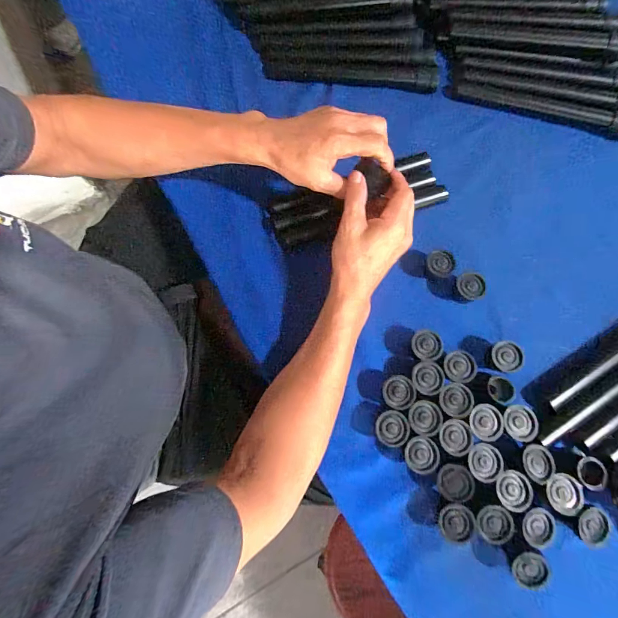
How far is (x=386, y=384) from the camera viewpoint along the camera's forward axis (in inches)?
15.69

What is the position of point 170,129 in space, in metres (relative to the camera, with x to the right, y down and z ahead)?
(-0.142, -0.187, 0.367)

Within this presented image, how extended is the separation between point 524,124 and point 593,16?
0.172 m

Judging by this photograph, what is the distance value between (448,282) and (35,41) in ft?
5.472

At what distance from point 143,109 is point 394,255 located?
0.994ft

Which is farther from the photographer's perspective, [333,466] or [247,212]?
[247,212]

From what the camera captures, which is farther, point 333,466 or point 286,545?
point 286,545

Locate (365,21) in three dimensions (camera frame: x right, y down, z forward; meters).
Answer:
(0.085, -0.432, 0.503)

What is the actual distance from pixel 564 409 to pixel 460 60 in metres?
0.492

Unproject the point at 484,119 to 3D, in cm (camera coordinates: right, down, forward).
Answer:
(26.1, -28.2, 49.8)

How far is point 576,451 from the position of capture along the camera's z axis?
1.238 feet

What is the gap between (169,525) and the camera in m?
0.270

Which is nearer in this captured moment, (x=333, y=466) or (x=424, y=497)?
(x=424, y=497)

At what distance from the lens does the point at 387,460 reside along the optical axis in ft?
1.317

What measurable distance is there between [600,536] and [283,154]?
0.493 meters

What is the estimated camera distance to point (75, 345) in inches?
11.71

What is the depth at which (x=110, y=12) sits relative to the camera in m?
0.601

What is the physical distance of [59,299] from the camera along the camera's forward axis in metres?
0.302

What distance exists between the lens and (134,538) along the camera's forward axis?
25.5 centimetres

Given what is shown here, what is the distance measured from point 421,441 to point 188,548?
23.3 centimetres

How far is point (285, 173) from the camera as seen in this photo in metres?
0.380

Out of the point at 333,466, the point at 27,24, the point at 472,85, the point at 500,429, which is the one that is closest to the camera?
the point at 500,429

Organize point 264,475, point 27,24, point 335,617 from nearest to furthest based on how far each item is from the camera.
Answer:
point 264,475 < point 335,617 < point 27,24
